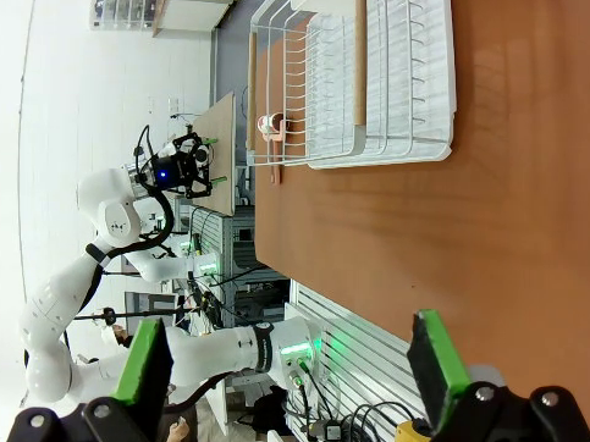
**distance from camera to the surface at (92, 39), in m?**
3.674

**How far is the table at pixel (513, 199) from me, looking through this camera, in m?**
0.437

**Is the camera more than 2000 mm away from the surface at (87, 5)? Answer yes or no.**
yes

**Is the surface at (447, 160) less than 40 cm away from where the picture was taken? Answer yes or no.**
no

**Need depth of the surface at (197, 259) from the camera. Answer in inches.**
89.2

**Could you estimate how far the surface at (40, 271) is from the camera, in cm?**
360.8

